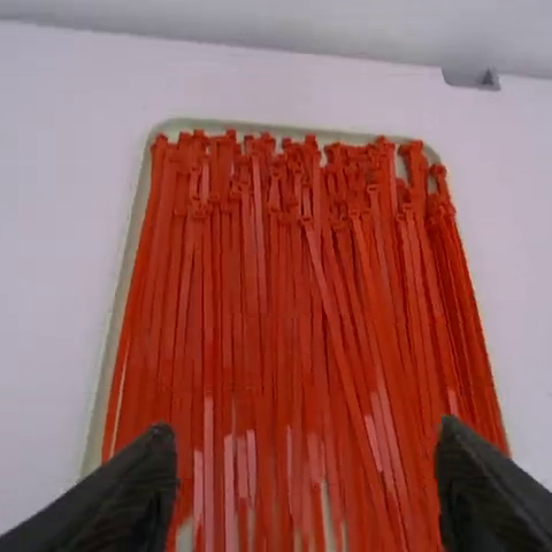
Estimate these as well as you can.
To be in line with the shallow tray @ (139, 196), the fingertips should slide 13 centimetres to the left.
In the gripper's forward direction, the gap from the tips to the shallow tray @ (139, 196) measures 27 centimetres.
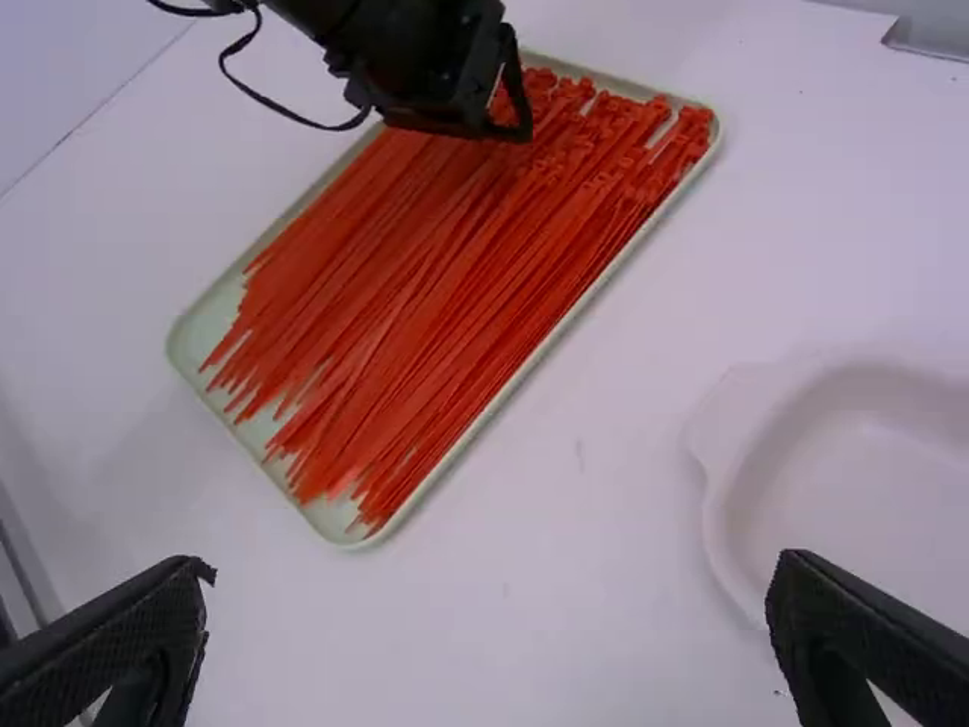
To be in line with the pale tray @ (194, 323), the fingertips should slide 23 centimetres to the left.
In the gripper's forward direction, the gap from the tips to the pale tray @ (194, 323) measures 36 centimetres.
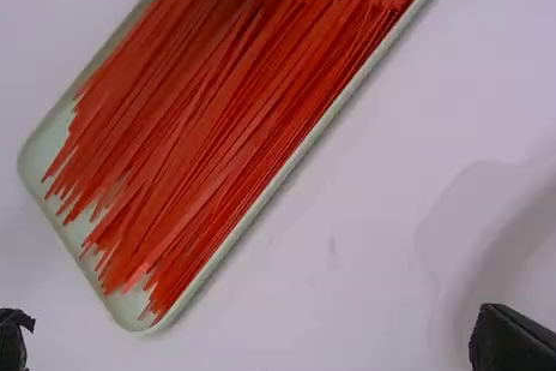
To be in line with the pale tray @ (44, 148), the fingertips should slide 20 centimetres to the left.
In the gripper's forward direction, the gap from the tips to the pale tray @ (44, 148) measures 34 centimetres.
